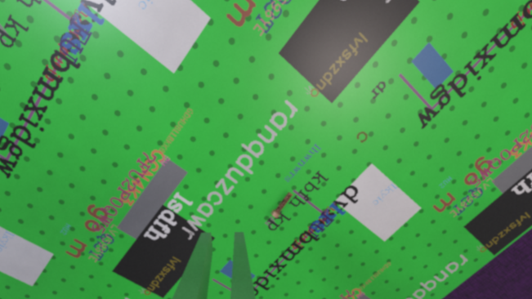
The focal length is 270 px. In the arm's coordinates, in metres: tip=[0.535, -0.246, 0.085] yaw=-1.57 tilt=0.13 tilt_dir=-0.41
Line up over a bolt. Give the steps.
Bolt: pixel (281, 205)
Going straight down, the gripper lands at: (226, 161)
Error right in the picture ≈ 0.048 m
Error up in the picture ≈ -0.041 m
Picture right, in the arm's axes = (cos(yaw), sin(yaw)) = (cos(-1.57), sin(-1.57)) = (0.001, -1.000)
Picture up, in the arm's axes = (-sin(yaw), cos(yaw)) = (1.000, 0.001)
Move = error right · picture right + error up · picture up = 0.048 · (0.001, -1.000) + (-0.041) · (1.000, 0.001) = (-0.041, -0.048) m
Goal = tip + move = (0.535, -0.246) + (-0.041, -0.048) = (0.494, -0.294) m
Length of the move = √((-0.041)² + (-0.048)²) = 0.063 m
Already lined up (within 0.02 m)? 0.063 ≥ 0.02, so no
